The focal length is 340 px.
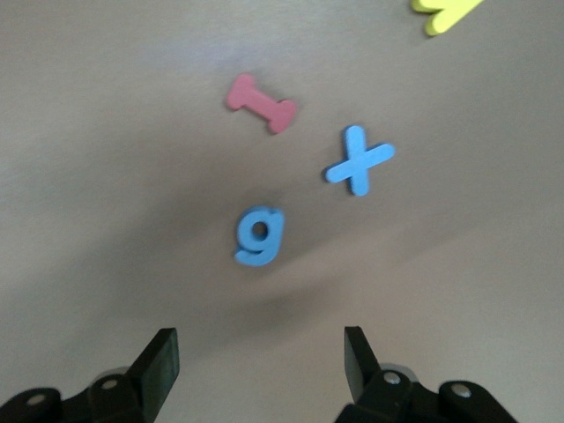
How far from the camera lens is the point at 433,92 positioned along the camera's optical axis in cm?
17.6

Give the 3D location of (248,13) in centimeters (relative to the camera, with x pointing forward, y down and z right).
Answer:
(15.3, -9.0, -1.6)

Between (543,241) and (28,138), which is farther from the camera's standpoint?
(543,241)

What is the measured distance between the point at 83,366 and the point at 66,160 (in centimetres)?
12.8

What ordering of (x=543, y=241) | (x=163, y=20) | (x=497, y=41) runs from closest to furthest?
(x=163, y=20)
(x=497, y=41)
(x=543, y=241)

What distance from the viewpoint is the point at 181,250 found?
0.621 ft

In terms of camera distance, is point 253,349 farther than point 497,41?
Yes

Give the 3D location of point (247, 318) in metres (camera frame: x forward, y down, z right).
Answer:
(0.210, 0.065, -0.023)

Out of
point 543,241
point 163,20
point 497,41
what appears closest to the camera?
point 163,20

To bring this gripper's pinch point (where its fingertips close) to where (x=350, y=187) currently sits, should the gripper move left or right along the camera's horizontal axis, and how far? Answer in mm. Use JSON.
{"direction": "right", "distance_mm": 47}

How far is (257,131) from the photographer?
172 millimetres

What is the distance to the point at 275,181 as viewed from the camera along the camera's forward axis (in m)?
0.182

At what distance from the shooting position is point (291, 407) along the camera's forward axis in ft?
0.791

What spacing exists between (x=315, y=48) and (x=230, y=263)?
12.2 cm

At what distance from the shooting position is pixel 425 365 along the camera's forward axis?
24.3 cm

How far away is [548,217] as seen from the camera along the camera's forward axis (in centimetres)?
21.2

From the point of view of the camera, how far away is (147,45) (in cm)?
15.2

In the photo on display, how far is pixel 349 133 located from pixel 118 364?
195mm

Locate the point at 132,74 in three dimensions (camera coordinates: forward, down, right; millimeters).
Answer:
(156, -64, -70)

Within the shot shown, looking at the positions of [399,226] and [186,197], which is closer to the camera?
[186,197]

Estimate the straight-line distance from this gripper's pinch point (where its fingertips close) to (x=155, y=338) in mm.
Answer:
49

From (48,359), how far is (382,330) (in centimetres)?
20.9

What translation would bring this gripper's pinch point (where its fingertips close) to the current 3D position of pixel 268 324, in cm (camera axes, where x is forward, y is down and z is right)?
(5.0, 1.0, 0.1)

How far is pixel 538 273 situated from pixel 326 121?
0.180m

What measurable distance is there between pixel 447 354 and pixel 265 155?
0.193 metres

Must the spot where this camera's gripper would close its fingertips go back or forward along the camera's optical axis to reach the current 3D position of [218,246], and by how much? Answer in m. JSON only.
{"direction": "forward", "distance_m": 0.027}

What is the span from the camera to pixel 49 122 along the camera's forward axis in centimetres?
15.8
